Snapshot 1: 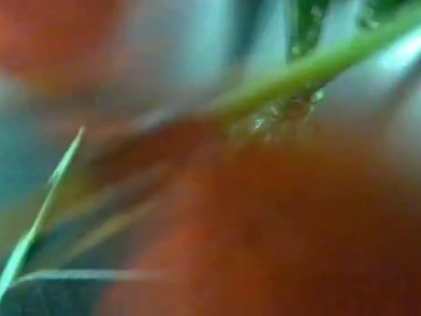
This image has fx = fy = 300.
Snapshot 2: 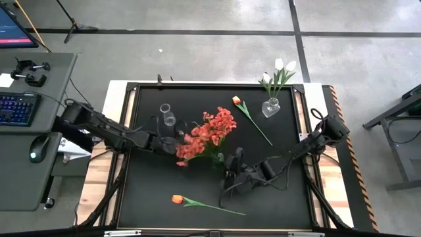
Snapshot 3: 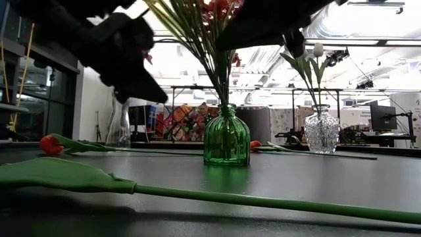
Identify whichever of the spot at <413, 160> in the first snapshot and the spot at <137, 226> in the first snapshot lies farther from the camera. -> the spot at <413, 160> in the first snapshot
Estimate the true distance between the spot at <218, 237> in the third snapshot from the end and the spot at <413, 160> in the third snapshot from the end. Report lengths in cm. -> 27.0 cm
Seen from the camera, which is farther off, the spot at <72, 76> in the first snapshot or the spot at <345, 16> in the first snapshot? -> the spot at <345, 16> in the first snapshot
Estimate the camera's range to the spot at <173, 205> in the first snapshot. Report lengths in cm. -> 19.8 cm
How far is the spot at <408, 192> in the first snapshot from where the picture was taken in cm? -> 24.4 cm
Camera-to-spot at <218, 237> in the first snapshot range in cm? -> 7.2 cm
